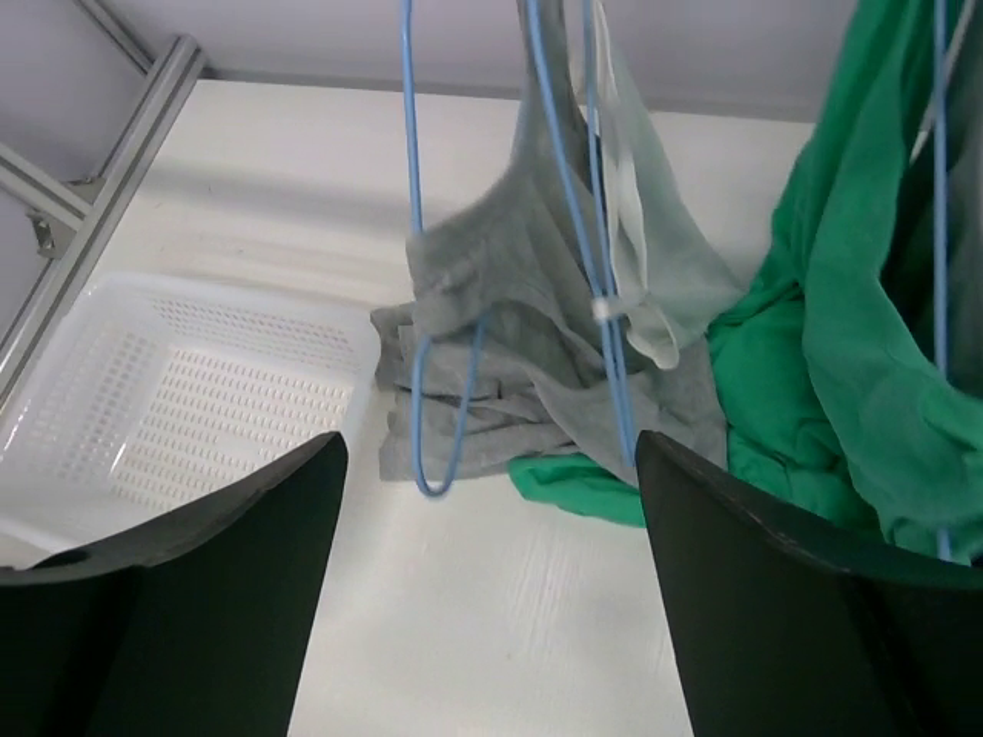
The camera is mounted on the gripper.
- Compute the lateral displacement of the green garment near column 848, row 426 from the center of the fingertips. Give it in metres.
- 0.171 metres to the right
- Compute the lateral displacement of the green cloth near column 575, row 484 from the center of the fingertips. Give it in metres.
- 0.071 metres to the right
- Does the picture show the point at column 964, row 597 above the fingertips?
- no
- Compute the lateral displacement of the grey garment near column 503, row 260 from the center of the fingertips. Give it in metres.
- 0.006 metres to the right
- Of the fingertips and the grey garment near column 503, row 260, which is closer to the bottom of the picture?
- the fingertips
